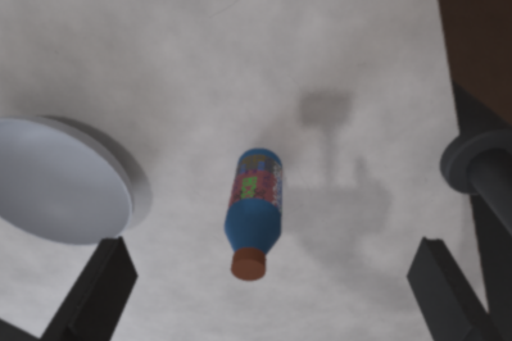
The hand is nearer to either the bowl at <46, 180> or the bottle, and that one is the bottle.
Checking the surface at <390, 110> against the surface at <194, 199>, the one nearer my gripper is the surface at <390, 110>.
